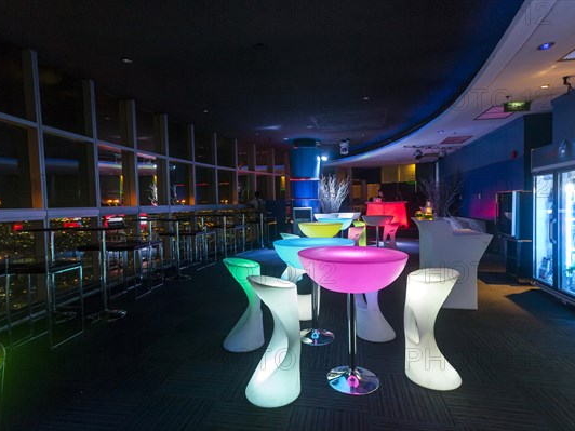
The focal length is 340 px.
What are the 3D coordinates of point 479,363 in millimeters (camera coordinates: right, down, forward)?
(1367, 1054, 2373)

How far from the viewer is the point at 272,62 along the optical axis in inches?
156

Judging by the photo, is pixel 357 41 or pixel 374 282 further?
pixel 357 41

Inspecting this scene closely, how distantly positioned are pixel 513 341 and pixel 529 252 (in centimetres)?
256

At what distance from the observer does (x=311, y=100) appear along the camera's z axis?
18.3 ft

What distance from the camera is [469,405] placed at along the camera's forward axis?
191cm

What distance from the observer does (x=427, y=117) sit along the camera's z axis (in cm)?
713

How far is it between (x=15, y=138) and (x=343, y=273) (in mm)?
4187

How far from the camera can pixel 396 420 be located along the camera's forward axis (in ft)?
5.91

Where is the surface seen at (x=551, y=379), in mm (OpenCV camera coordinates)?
(1700, 1056, 2134)

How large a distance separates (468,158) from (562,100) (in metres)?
4.56

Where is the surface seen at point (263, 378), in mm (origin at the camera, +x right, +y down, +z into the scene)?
(-145, 983, 2035)

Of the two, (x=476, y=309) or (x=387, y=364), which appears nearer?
(x=387, y=364)

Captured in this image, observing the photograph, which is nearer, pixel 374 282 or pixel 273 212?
pixel 374 282

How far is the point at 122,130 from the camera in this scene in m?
5.61

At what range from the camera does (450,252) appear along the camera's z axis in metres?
3.55

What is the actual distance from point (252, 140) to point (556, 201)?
279 inches

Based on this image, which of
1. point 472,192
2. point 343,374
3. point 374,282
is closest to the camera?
point 374,282

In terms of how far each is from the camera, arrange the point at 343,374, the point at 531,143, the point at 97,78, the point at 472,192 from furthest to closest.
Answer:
the point at 472,192, the point at 531,143, the point at 97,78, the point at 343,374

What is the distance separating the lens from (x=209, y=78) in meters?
4.48

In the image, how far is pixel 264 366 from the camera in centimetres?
208

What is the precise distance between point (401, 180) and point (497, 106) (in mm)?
10953

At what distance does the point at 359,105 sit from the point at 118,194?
556 centimetres
